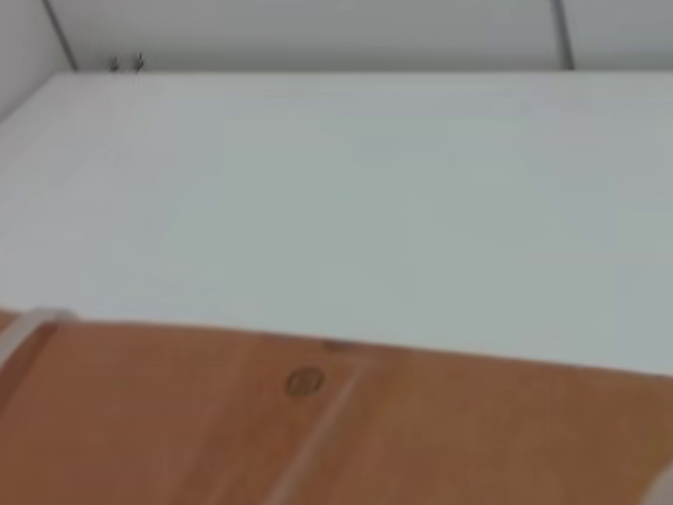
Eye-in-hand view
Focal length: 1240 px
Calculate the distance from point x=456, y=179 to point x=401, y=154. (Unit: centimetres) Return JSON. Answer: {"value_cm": 4.7}
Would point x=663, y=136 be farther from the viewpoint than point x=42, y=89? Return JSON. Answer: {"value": false}
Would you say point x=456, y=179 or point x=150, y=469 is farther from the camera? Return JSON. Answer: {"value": "point x=456, y=179"}
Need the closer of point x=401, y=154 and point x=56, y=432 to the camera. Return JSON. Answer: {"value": "point x=56, y=432"}
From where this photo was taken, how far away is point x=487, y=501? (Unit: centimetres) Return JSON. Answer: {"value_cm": 45.0}
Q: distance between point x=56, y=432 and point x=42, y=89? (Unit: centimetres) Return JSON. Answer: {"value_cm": 41.0}
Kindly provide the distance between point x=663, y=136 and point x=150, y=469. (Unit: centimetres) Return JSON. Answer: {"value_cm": 29.1}
